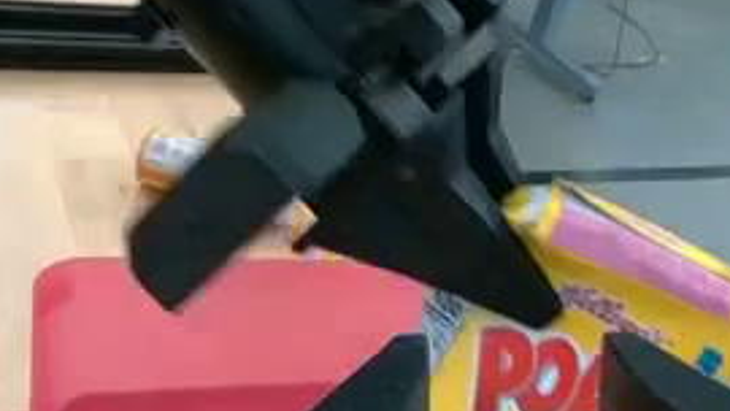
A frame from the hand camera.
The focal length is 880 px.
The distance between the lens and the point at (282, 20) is 22.8 cm.
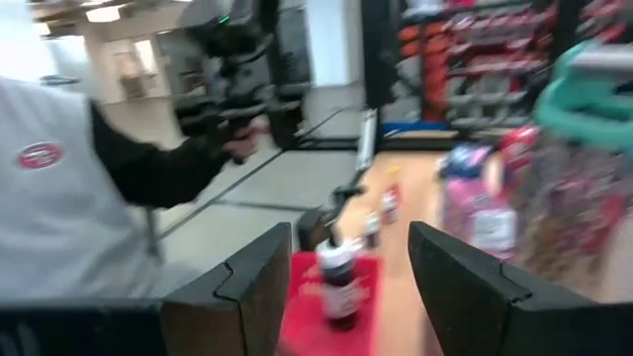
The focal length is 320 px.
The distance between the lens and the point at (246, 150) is 53.9 cm.
